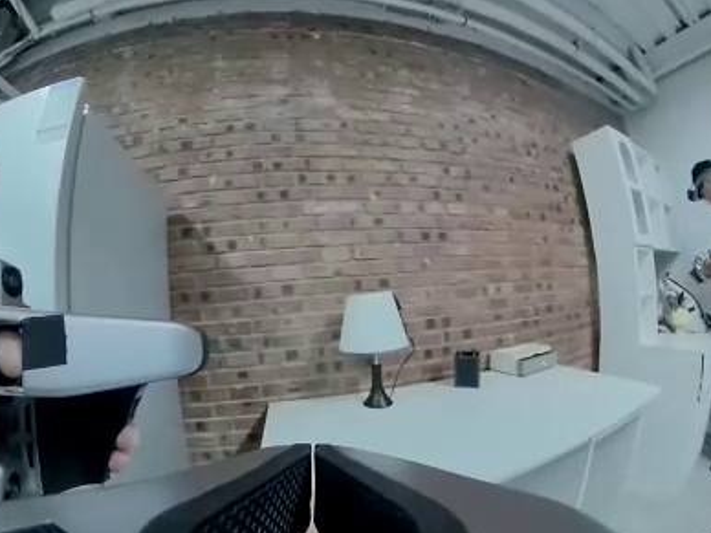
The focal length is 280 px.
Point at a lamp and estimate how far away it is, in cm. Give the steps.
Location: (371, 330)
Edges: (341, 349), (402, 349)
Apparent span = 402 − 341 = 61 px
Real span ≈ 17.3 cm
Distance from the camera = focal length × real span / apparent span = 280 × 17.3 / 61 = 79.4 cm
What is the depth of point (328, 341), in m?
0.976
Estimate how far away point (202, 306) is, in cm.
90.9
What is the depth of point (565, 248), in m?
1.171
